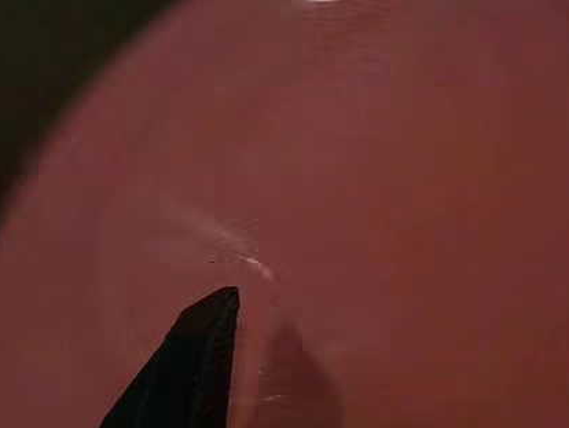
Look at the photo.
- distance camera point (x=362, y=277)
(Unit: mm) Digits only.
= 128
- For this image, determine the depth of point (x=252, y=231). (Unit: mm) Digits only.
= 157
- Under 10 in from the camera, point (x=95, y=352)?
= yep
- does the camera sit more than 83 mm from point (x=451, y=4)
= yep
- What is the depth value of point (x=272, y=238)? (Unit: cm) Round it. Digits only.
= 15
